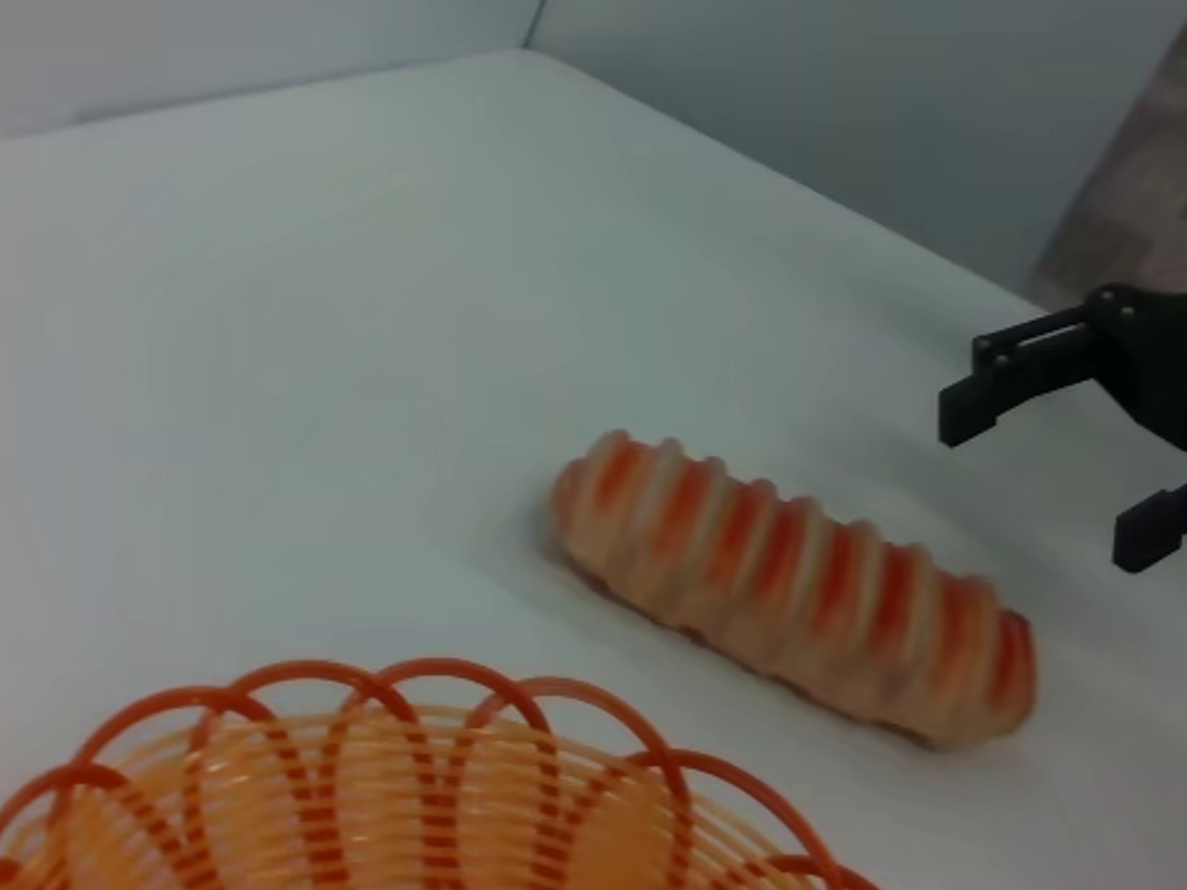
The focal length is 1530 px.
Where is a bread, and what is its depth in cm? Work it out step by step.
Location: (790, 583)
Endpoints: (760, 674), (827, 517)
Size in pixels = √((827 - 760)² + (674 - 517)²) = 171 px
True size ≈ 5.2 cm
Depth = focal length · true size / size in pixels = 1530 · 5.2 / 171 = 46.5 cm
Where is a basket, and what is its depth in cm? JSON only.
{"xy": [437, 876], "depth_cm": 32.5}
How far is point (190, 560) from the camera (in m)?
0.41
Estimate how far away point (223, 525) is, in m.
0.43
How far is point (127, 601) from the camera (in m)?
0.39
